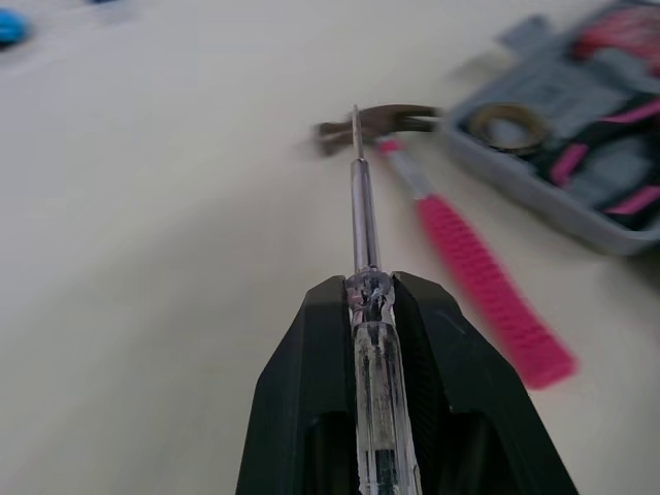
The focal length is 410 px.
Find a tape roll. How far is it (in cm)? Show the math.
Pixel: (512, 112)
Opposite edges: (473, 115), (545, 139)
Span in the image = √((545 − 473)² + (139 − 115)²) = 76 px
Real span ≈ 4.0 cm
Depth = focal length × real span ÷ span in the image = 410 × 4.0 ÷ 76 = 21.6 cm
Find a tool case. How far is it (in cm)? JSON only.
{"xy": [567, 90], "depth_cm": 22.7}
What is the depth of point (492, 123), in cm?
21.6
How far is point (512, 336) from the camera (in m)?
0.16
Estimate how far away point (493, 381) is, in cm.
6.1
